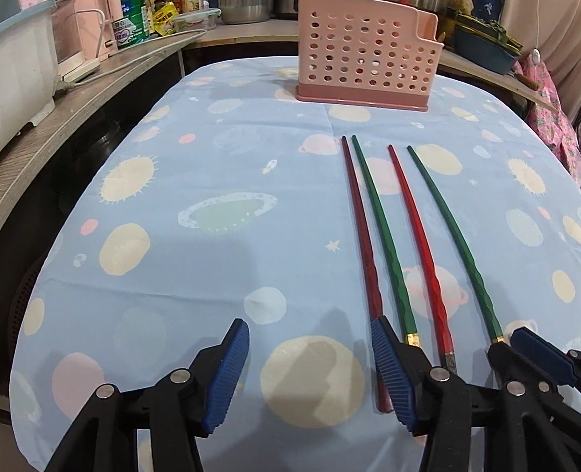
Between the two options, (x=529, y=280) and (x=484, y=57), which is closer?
(x=529, y=280)

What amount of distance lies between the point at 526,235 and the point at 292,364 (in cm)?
23.6

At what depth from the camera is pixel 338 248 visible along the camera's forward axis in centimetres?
18.0

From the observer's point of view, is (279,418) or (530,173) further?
(530,173)

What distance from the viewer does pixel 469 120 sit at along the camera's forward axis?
31.8 centimetres

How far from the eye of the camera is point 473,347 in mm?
131

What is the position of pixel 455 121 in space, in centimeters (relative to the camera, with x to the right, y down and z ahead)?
(22.8, -16.5, 30.9)

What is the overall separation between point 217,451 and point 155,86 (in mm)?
665

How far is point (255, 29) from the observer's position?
1.875 ft

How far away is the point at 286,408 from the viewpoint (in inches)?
4.68

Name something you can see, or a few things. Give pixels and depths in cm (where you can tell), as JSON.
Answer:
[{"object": "dark red chopstick", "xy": [361, 230], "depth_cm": 18.8}, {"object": "table", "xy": [175, 251], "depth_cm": 18.1}, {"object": "counter", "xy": [36, 144]}]

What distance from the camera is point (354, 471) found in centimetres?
9.5

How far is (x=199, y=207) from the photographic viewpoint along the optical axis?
0.21 metres

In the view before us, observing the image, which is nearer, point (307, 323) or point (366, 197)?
point (307, 323)

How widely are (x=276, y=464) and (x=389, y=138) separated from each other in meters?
0.30

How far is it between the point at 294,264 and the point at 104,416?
0.454 feet

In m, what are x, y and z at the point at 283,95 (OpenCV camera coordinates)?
(-0.011, -0.191, 0.337)

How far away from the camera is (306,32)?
0.836ft
